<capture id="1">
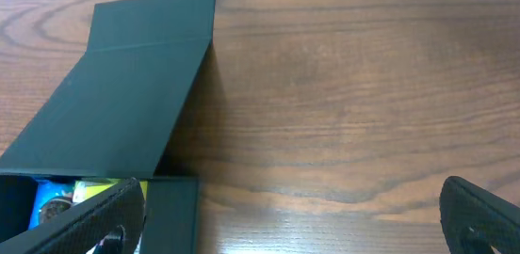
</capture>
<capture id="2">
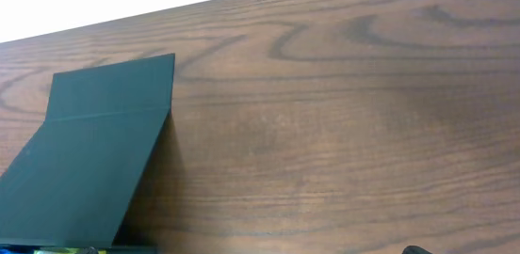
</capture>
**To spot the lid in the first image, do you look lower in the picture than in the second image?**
No.

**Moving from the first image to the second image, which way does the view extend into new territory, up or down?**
Up.

